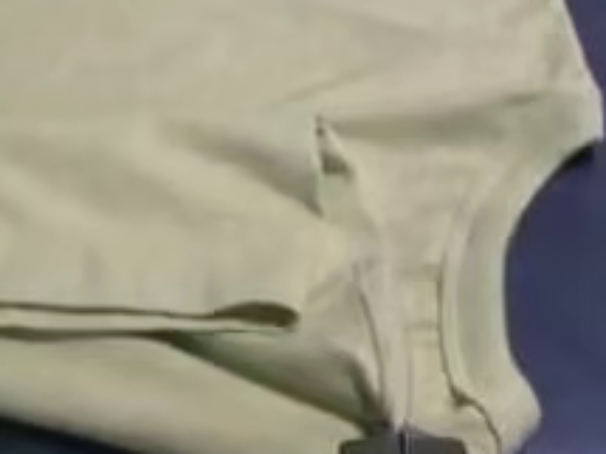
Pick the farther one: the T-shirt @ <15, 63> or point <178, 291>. The T-shirt @ <15, 63>
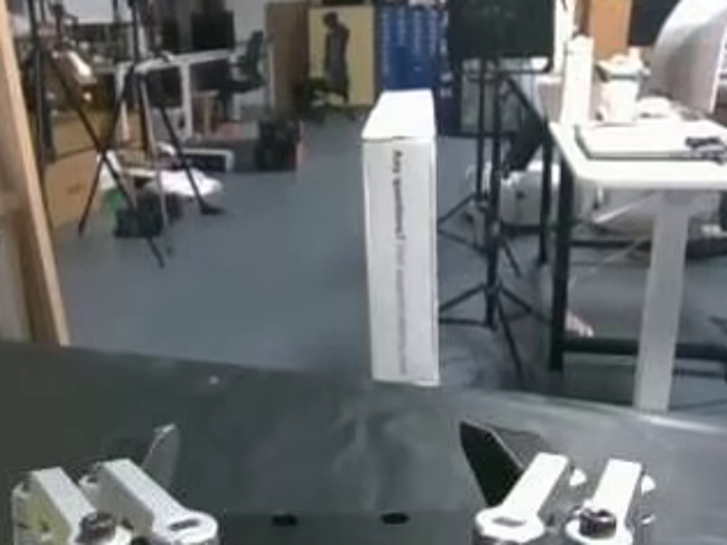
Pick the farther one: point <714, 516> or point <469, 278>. Point <469, 278>
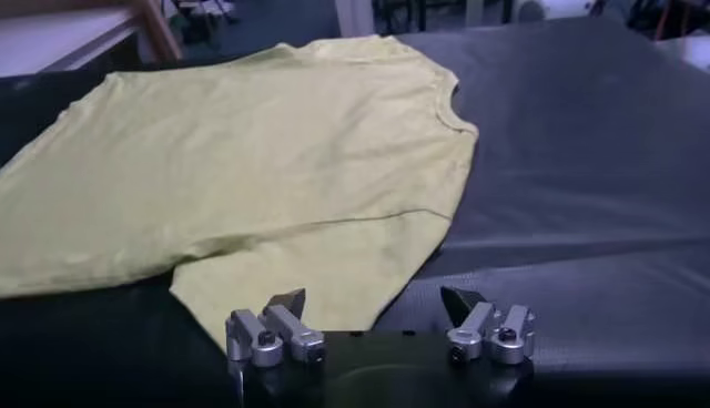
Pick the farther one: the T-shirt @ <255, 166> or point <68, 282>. The T-shirt @ <255, 166>
